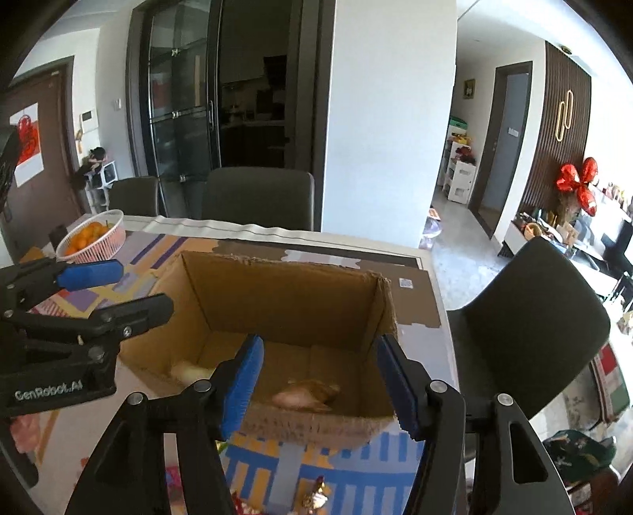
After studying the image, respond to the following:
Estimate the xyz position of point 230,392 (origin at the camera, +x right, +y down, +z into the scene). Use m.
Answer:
(-0.031, 0.041, 0.073)

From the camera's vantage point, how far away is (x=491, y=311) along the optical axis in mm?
563

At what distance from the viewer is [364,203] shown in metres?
1.288

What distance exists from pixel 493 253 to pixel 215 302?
2555mm

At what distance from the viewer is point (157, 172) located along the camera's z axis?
5.015ft

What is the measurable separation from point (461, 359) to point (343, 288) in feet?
1.732

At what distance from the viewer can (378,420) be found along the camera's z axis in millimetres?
129

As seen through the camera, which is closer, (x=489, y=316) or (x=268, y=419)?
(x=268, y=419)

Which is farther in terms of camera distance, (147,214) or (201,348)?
(147,214)

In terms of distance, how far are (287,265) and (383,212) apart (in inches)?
46.01

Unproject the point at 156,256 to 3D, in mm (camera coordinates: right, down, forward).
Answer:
(-393, -38, 490)

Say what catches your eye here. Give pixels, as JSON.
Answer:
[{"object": "tan wrapped snack", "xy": [306, 394]}]

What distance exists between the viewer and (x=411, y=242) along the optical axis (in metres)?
1.381

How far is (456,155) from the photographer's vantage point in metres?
2.796

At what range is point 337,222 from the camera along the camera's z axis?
1.388 meters

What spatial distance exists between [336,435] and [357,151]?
1225 mm

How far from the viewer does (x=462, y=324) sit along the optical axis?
657 millimetres

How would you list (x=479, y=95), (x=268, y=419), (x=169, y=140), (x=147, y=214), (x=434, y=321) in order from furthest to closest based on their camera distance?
(x=479, y=95), (x=169, y=140), (x=147, y=214), (x=434, y=321), (x=268, y=419)
